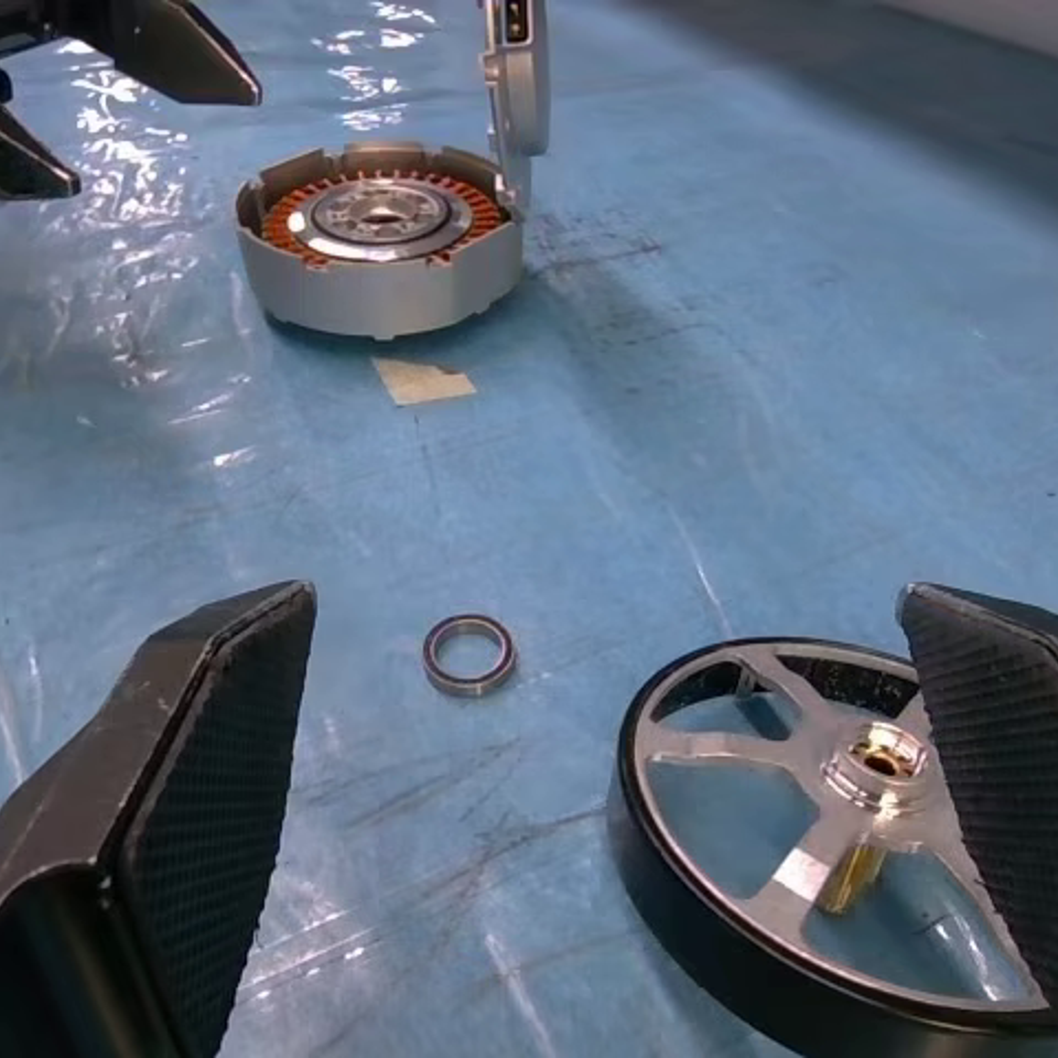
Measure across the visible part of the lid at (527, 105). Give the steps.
Real size ≈ 1.5 cm
Opposite edges: (491, 107), (548, 105)
Apparent size = sqrt((548 - 491)^2 + (107 - 105)^2) = 57 px
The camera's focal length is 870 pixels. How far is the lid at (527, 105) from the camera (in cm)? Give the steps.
Distance = focal length * real size / apparent size = 870 * 1.5 / 57 = 22.9 cm
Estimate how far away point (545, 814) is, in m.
0.17
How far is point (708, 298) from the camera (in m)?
0.31
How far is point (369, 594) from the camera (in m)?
0.21
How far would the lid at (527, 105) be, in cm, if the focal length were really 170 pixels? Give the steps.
Distance = focal length * real size / apparent size = 170 * 1.5 / 57 = 4.5 cm
